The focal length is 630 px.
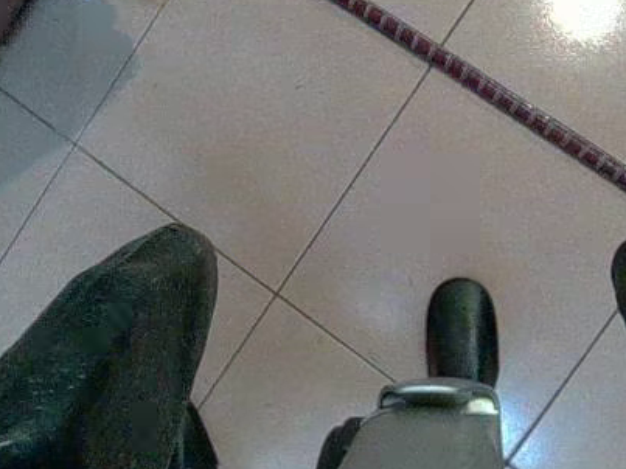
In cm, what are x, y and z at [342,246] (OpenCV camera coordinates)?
(3.3, 1.2, 68.1)

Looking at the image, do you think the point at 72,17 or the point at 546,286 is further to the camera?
the point at 72,17

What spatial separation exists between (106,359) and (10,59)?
83.4 centimetres

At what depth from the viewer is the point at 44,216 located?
79.4 cm

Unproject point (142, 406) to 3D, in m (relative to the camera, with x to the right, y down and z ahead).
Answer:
(-0.020, 0.020, 0.075)

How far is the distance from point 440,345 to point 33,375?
0.60 metres

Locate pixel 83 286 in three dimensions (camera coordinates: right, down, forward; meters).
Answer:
(-0.028, 0.006, 0.078)

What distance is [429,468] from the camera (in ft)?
0.79

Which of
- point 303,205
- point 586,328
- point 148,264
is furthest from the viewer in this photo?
point 303,205

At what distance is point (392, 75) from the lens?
0.66m

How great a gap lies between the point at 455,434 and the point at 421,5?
1.663 ft

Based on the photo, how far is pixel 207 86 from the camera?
721 mm

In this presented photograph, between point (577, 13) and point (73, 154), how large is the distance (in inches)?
23.39

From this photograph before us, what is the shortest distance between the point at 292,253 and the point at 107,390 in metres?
0.63

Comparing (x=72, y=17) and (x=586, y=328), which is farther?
(x=72, y=17)

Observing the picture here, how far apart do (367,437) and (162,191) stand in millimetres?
506

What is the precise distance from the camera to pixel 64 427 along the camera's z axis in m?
0.06

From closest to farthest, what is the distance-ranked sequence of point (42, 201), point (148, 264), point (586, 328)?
point (148, 264)
point (586, 328)
point (42, 201)

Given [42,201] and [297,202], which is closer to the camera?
[297,202]

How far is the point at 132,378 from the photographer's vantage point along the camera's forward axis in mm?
72

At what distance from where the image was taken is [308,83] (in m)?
0.69

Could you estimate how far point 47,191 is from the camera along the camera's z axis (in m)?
0.79

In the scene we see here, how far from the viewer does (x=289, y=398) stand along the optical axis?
2.299 ft
